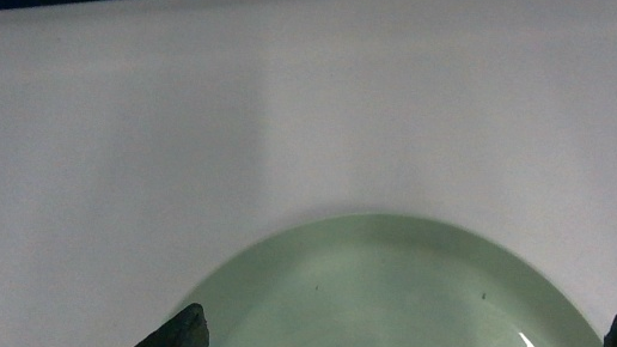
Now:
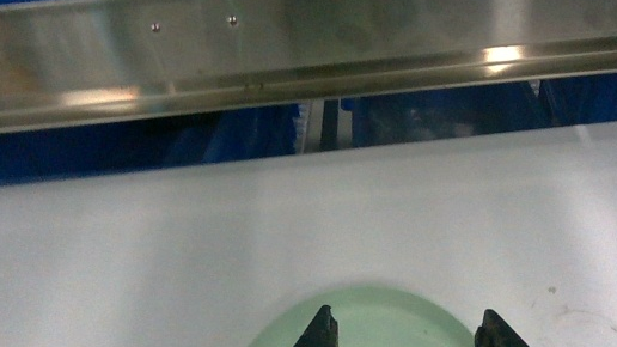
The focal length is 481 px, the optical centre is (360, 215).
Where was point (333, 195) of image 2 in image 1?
[300, 48]
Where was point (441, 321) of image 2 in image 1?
[484, 252]
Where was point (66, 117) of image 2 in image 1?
out of view
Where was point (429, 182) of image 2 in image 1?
[453, 30]
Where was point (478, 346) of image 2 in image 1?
on the gripper
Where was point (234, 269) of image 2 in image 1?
[140, 165]
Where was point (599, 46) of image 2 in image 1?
out of view
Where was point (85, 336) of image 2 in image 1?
out of view
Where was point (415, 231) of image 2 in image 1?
[433, 105]
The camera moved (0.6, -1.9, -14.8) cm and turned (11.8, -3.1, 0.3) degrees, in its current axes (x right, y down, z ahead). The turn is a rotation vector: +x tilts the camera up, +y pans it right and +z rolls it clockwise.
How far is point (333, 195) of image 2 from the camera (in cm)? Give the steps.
Same point in image 1: (300, 48)
Lens distortion: small
Without the rotation = (300, 48) rotated by (-11.8, 3.1, -0.3) degrees = (328, 154)
Shift in y = 154 - 195 = -41 px
Pixels from centre = 154 - 215 = -61 px
Depth = (focal length × move down - pixels from centre × move ahead) / shift = (481 × (-1.9) - (-61) × (-14.8)) / (-41) = (-913.9 - 902.8) / (-41) = -1816.7 / (-41) = 44.3 cm
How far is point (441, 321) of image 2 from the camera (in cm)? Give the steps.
Same point in image 1: (484, 252)
Lens distortion: small
Without the rotation = (484, 252) rotated by (-11.8, 3.1, -0.3) degrees = (518, 355)
Shift in x = 518 - 441 = 77 px
Pixels from centre = 518 - 360 = 158 px
Depth = (focal length × move right - pixels from centre × move ahead) / shift = (481 × 0.6 - 158 × (-14.8)) / 77 = (288.6 - (-2338.4)) / 77 = 2627 / 77 = 34.1 cm
